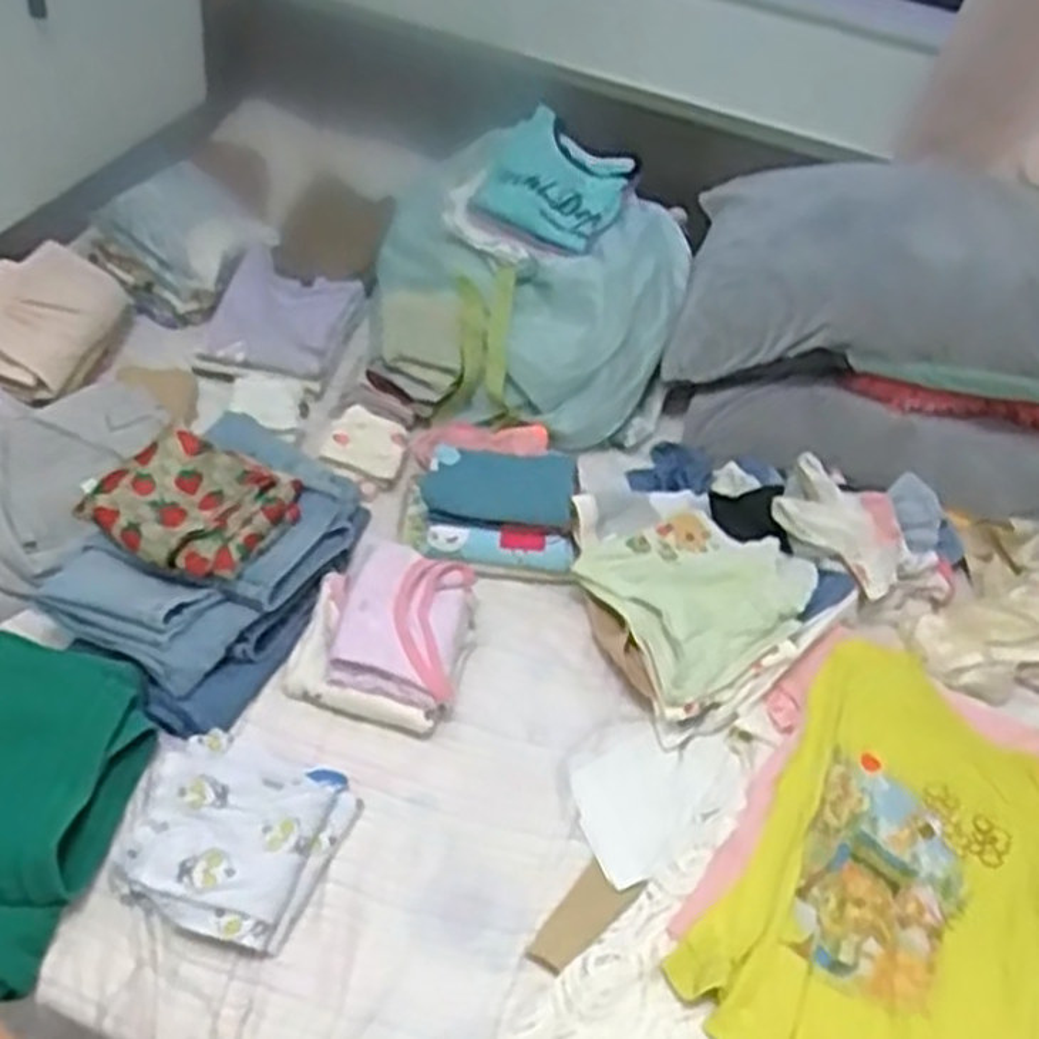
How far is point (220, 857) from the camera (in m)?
0.96
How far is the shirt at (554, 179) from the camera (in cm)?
137.6
